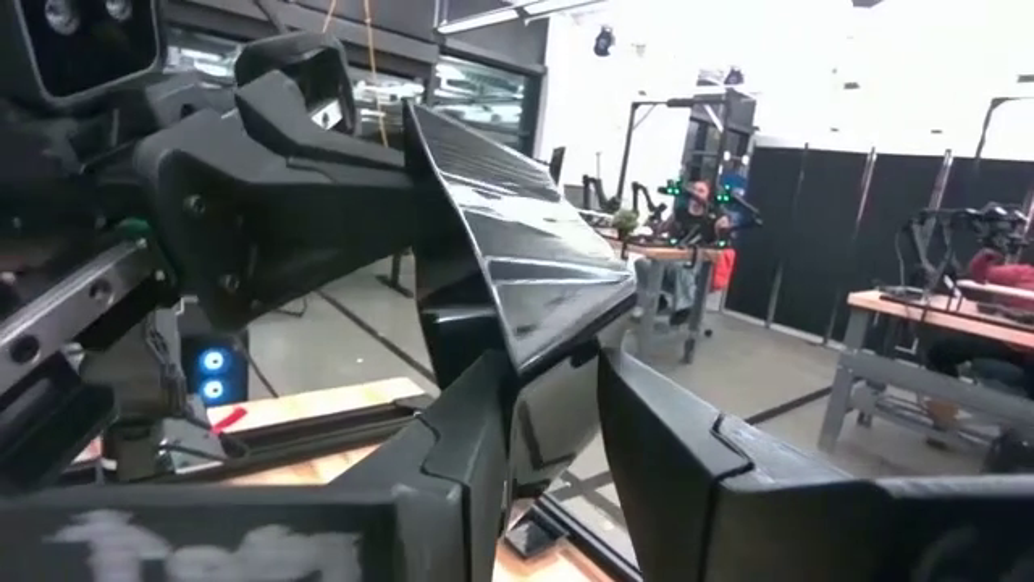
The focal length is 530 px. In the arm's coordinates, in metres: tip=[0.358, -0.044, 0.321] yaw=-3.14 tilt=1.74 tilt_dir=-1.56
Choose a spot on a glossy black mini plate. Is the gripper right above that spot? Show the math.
Glossy black mini plate: pixel (517, 257)
Going straight down, the gripper lands at: (567, 377)
Gap right in the image ≈ -0.012 m
Gap up in the image ≈ 0.000 m
Image right, in the arm's axes = (cos(yaw), sin(yaw)) = (cos(-3.14), sin(-3.14)) = (-1.000, -0.002)
Image up, in the arm's axes = (-sin(yaw), cos(yaw)) = (0.002, -1.000)
Move = gap right · image right + gap up · image up = -0.012 · (-1.000, -0.002) + 0.000 · (0.002, -1.000) = (0.012, 0.000) m
Goal = tip + move = (0.358, -0.044) + (0.012, 0.000) = (0.370, -0.044) m
Length of the move = √(0.012² + 0.000²) = 0.012 m
Lined up (within 0.02 m)? 0.012 < 0.02, so yes
